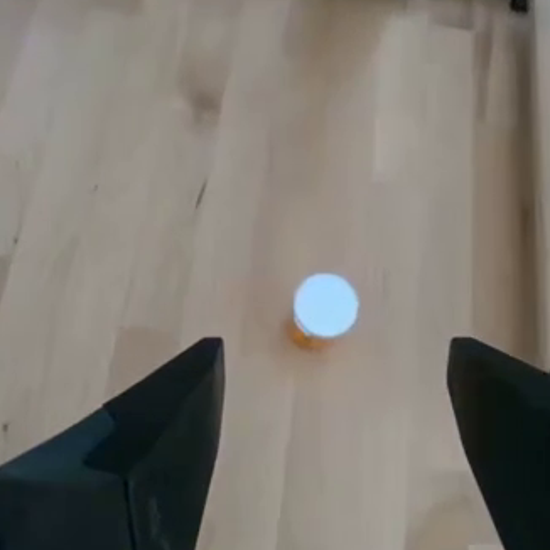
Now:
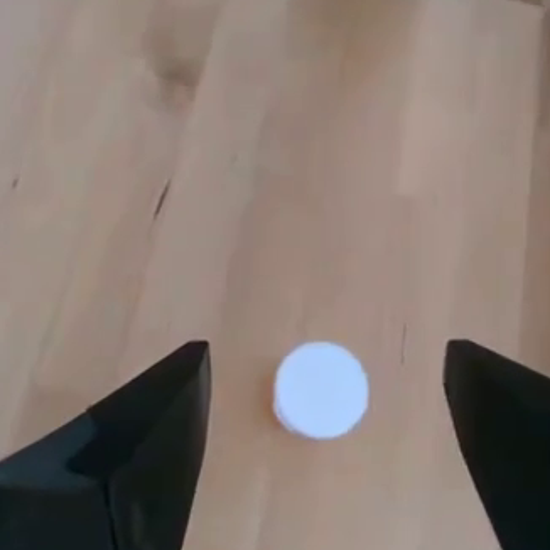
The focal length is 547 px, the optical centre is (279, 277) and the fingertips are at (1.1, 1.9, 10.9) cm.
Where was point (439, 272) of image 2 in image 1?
[409, 232]
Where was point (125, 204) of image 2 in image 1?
[175, 200]
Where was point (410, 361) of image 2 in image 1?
[391, 297]
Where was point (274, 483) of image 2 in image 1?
[297, 393]
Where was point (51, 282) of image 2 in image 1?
[127, 259]
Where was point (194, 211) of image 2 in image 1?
[225, 201]
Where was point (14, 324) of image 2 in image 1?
[103, 291]
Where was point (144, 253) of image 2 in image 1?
[192, 233]
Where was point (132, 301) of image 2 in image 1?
[186, 267]
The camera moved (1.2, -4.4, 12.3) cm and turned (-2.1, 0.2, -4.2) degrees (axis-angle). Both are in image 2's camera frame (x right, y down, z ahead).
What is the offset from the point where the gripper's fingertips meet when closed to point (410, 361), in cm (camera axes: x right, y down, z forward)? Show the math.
In image 1: (391, 297)
Lens distortion: small
With the camera's turn undone = (391, 297) rotated by (2.1, -0.2, 4.2) degrees = (388, 285)
Parallax in y = 285 − 361 = -76 px
Pixels from centre = 285 − 277 = 8 px
Depth = (focal length × move down − pixels from centre × move ahead) ÷ parallax = (547 × (-4.4) − 8 × 12.3) ÷ (-76) = (-2406.8 − 98.4) ÷ (-76) = -2505.2 ÷ (-76) = 33.0 cm
Right of the camera = (x − centre x) × depth ÷ focal length = (410 − 279) × 33.0 ÷ 547 = 7.9 cm
Down from the camera = (y − centre y) × depth ÷ focal length = (361 − 277) × 33.0 ÷ 547 = 5.1 cm
Offset = (right, down, depth) − fingertips = (7.9, 5.1, 33.0) − (1.1, 1.9, 10.9) = (6.8, 3.2, 22.1) cm
Between the fingers? no
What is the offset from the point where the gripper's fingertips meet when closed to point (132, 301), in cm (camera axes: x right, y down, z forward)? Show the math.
In image 1: (186, 267)
Lens distortion: small
With the camera's turn undone = (186, 267) rotated by (2.1, -0.2, 4.2) degrees = (186, 240)
Parallax in y = 240 − 301 = -61 px
Pixels from centre = 240 − 277 = -37 px
Depth = (focal length × move down − pixels from centre × move ahead) ÷ parallax = (547 × (-4.4) − (-37) × 12.3) ÷ (-61) = (-2406.8 − (-455.1)) ÷ (-61) = -1951.7 ÷ (-61) = 32.0 cm
Right of the camera = (x − centre x) × depth ÷ focal length = (132 − 279) × 32.0 ÷ 547 = -8.6 cm
Down from the camera = (y − centre y) × depth ÷ focal length = (301 − 277) × 32.0 ÷ 547 = 1.4 cm
Offset = (right, down, depth) − fingertips = (-8.6, 1.4, 32.0) − (1.1, 1.9, 10.9) = (-9.7, -0.5, 21.1) cm
Between the fingers? no
